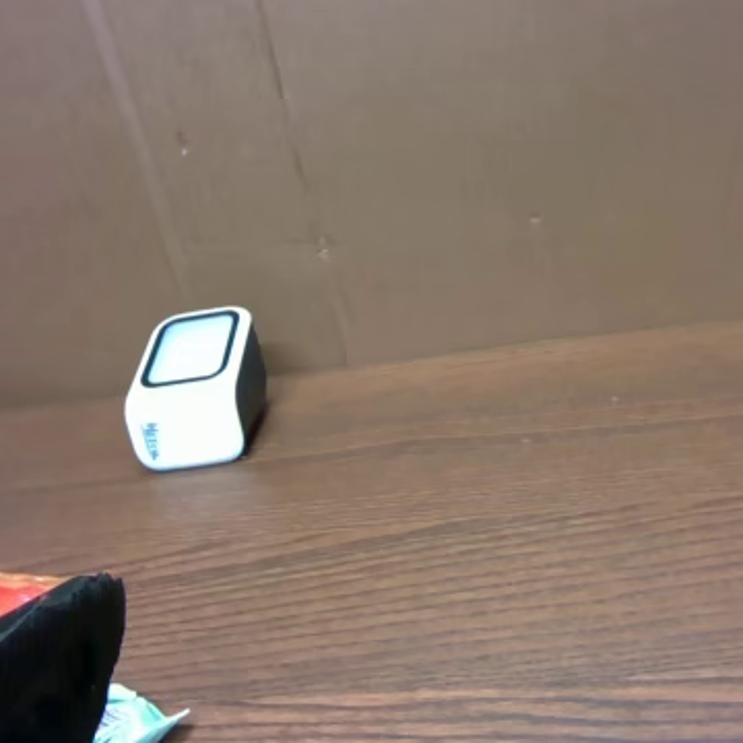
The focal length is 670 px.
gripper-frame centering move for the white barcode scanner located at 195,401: 19 centimetres to the left / 16 centimetres down
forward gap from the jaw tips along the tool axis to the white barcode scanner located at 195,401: 38 centimetres
